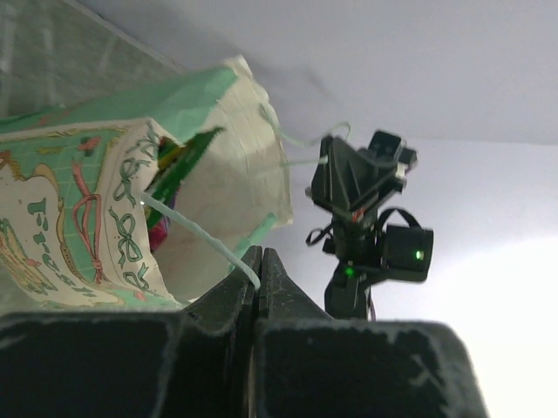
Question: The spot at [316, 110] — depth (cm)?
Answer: Somewhere near 73.6 cm.

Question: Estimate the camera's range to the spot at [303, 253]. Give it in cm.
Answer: Somewhere near 89.0 cm.

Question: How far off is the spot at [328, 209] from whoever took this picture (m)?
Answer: That's 0.392 m.

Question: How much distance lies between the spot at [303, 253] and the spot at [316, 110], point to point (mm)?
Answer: That's roughly 364 mm.

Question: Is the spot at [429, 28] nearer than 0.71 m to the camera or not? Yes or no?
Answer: Yes

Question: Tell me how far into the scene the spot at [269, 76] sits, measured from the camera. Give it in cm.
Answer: 59.4 cm, roughly.

